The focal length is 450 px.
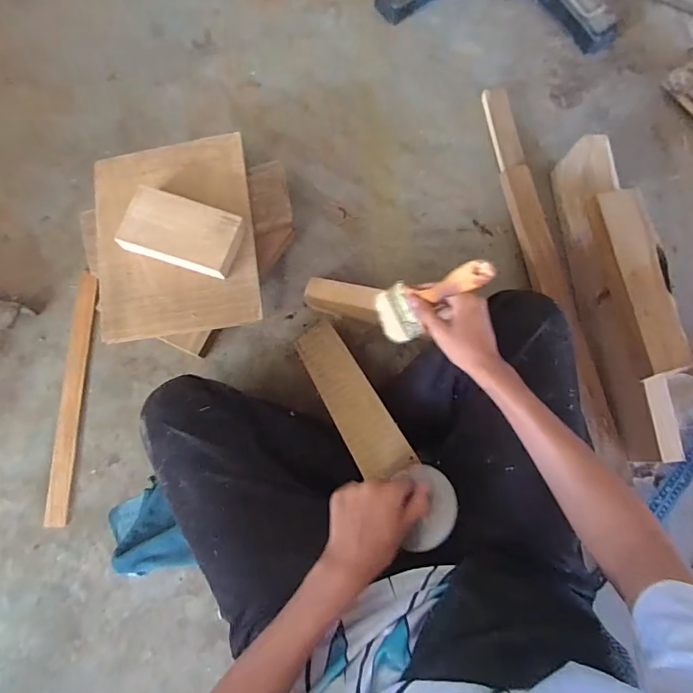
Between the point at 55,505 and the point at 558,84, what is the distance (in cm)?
120.4

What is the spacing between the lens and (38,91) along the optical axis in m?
0.877

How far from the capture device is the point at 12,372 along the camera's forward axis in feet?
2.613

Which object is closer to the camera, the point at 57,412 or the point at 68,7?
the point at 57,412

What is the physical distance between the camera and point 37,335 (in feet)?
2.598

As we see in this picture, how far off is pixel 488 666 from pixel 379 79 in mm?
957

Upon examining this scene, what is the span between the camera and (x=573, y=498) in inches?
17.53

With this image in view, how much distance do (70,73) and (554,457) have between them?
3.557 feet

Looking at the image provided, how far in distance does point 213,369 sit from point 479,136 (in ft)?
2.184

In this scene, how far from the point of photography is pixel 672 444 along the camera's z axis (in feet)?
2.093

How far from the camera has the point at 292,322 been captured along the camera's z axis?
798 mm

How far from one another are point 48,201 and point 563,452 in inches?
36.38

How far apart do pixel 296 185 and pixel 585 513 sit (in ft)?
2.338

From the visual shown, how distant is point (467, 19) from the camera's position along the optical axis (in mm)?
941

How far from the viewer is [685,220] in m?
0.855

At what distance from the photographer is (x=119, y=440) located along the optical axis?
758 millimetres

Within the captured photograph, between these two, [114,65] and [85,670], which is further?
[114,65]

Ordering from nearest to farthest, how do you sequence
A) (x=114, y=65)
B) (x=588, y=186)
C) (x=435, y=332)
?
(x=435, y=332) < (x=588, y=186) < (x=114, y=65)

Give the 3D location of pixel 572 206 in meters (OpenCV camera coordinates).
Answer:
(0.400, -0.248, 0.795)

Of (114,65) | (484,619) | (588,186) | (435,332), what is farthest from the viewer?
(114,65)

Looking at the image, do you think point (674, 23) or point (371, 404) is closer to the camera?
point (371, 404)

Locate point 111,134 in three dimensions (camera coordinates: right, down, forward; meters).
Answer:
(-0.454, -0.409, 0.870)

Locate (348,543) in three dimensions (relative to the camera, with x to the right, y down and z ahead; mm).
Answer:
(2, 201, 460)
